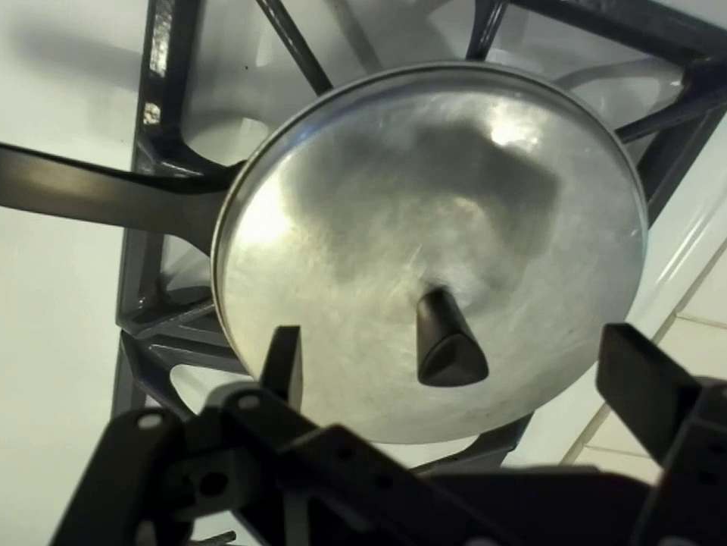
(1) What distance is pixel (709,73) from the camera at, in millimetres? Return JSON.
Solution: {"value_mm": 253}
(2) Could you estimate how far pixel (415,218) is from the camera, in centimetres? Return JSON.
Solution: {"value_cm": 18.1}
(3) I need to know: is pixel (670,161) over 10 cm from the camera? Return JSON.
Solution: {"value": true}
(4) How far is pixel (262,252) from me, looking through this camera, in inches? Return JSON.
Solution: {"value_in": 7.4}
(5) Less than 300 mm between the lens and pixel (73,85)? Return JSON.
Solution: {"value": true}
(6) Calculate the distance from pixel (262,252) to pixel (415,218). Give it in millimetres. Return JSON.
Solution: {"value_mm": 53}
